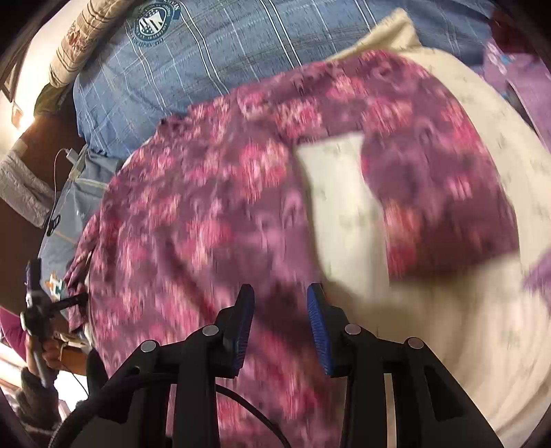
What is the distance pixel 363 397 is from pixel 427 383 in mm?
25

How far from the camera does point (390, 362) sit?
6.3 centimetres

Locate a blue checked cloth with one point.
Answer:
[206, 62]

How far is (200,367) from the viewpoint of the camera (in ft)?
0.190

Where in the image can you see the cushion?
(482, 310)

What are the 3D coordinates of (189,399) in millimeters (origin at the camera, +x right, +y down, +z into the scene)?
(-25, 48, 44)

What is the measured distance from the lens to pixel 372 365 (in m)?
0.057

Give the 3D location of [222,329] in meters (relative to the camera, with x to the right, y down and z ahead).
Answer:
(-0.023, 0.041, 0.081)

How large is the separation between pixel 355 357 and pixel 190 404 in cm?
5.7

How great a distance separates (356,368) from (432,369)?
0.031m

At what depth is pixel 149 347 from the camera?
64mm

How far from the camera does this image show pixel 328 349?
7.2 centimetres

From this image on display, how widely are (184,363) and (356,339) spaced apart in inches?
2.54

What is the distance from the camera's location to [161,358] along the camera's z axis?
0.064 m

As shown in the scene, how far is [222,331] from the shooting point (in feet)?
0.261

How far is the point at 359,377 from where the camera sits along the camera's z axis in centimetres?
5.3
